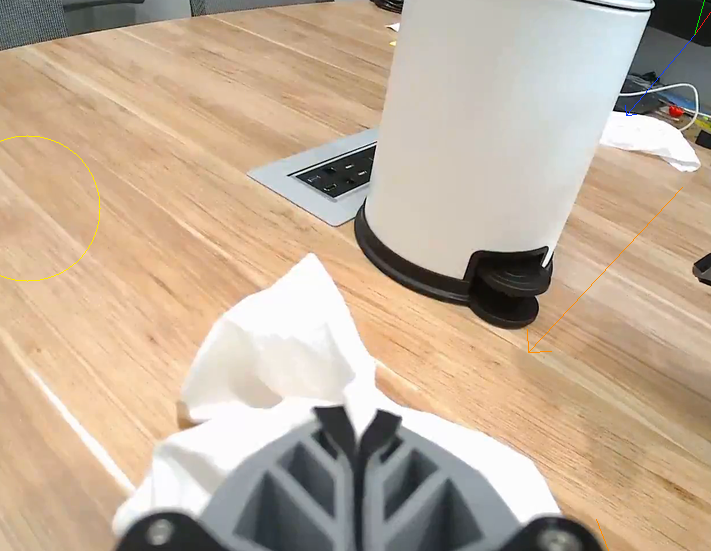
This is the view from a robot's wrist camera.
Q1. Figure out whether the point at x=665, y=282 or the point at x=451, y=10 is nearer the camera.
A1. Should be the point at x=451, y=10.

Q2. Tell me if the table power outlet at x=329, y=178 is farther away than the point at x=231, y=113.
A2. No

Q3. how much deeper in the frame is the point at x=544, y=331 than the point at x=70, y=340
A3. 0.082 m, approximately.

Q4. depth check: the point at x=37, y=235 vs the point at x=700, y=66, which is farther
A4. The point at x=700, y=66 is the more distant one.

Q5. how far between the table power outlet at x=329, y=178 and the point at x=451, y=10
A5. approx 0.255 m

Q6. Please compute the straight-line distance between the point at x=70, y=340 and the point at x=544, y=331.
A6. Roughly 0.342 m in a straight line.

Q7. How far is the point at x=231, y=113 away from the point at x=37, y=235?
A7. Best guess: 0.304 m.

